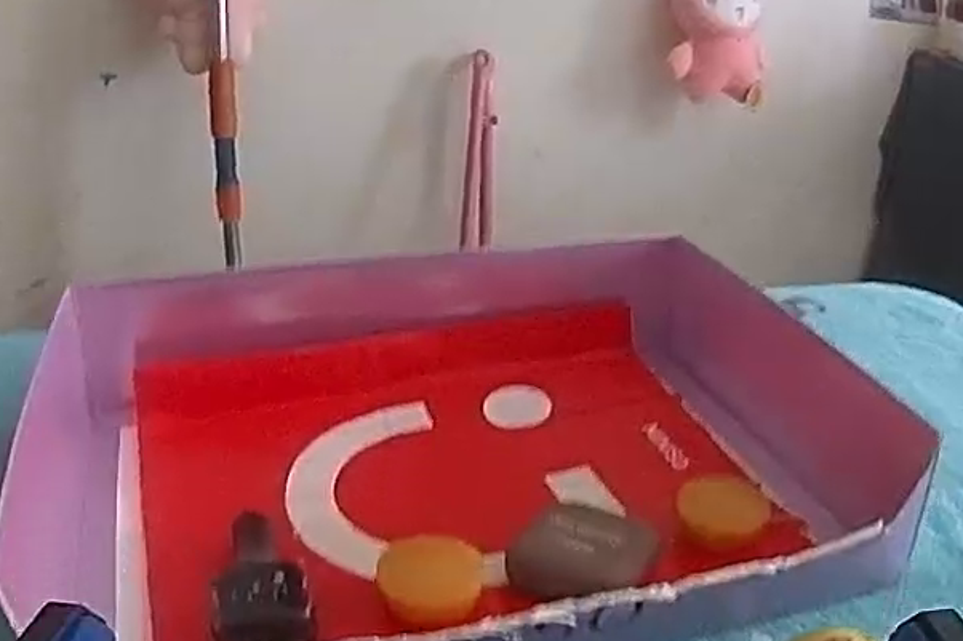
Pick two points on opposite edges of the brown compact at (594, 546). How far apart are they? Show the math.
Real size ≈ 5.7 cm
Opposite edges: (504, 558), (661, 538)
Apparent size = √((661 - 504)² + (558 - 538)²) = 158 px
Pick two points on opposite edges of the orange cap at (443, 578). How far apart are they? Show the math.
Real size ≈ 3.7 cm
Opposite edges: (377, 590), (485, 572)
Apparent size = √((485 - 377)² + (590 - 572)²) = 109 px
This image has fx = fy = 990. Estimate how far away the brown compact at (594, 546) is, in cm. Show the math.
Distance from the camera = focal length · real size / apparent size = 990 · 5.7 / 158 = 35.7 cm
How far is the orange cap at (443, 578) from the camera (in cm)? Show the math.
Distance from the camera = focal length · real size / apparent size = 990 · 3.7 / 109 = 33.6 cm
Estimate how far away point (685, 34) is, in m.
1.413
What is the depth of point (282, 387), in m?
0.458
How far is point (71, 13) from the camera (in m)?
1.217
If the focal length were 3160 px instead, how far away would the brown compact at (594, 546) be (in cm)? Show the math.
Distance from the camera = focal length · real size / apparent size = 3160 · 5.7 / 158 = 114.0 cm
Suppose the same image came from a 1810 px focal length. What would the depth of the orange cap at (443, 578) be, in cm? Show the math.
Distance from the camera = focal length · real size / apparent size = 1810 · 3.7 / 109 = 61.4 cm
